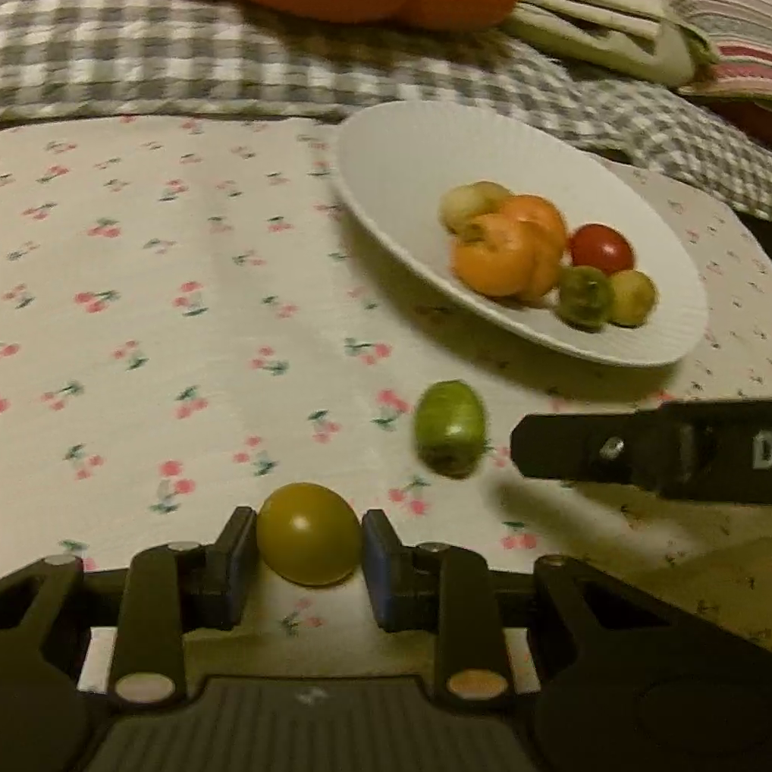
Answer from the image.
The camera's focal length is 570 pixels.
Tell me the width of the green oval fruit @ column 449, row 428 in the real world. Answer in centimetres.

Approximately 2.6 cm

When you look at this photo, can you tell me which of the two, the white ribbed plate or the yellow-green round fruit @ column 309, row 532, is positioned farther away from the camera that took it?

The white ribbed plate

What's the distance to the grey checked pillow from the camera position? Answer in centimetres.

Approximately 28.0 cm

